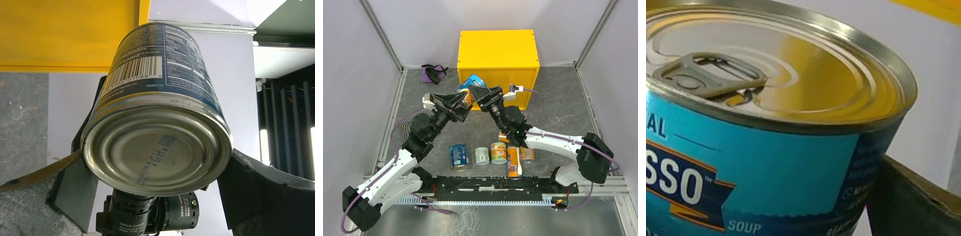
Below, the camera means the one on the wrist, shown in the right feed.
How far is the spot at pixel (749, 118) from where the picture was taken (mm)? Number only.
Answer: 88
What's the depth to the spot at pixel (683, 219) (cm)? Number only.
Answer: 9.9
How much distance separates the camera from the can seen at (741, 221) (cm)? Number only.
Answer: 9.9
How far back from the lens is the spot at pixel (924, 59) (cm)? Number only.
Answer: 80.1
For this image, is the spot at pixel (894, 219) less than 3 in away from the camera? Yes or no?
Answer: No.
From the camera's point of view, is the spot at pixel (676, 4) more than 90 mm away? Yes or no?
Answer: Yes.
